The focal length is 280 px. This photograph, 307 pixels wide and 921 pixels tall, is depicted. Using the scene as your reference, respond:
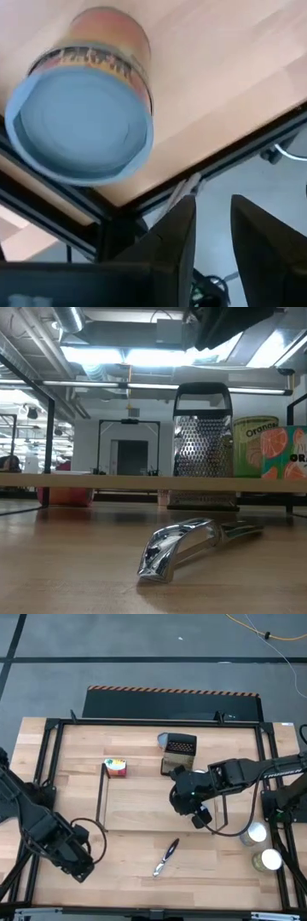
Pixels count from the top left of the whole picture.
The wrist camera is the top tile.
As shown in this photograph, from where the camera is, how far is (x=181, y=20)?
0.226m

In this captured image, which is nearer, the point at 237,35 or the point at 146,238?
the point at 146,238

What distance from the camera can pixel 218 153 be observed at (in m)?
0.317

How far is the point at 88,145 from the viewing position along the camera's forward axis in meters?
0.148

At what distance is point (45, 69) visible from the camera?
0.123 metres

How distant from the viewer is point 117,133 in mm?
143

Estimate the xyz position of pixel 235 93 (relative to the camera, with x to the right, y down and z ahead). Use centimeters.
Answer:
(8.2, -6.0, 27.0)

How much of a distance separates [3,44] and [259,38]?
0.700ft

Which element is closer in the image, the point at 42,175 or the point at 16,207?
the point at 42,175

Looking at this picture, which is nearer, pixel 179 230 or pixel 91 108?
pixel 179 230

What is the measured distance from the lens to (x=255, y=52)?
0.800ft

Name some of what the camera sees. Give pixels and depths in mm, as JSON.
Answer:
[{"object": "can", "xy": [84, 112], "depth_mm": 135}]

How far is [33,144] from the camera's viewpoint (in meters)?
0.146

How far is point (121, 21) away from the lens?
0.204 metres

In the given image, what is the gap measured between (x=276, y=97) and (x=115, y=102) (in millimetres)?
206

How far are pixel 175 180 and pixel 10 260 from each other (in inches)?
11.01

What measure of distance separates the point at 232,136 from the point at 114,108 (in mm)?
202

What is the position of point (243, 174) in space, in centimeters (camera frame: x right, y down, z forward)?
(12.1, 2.8, 36.3)
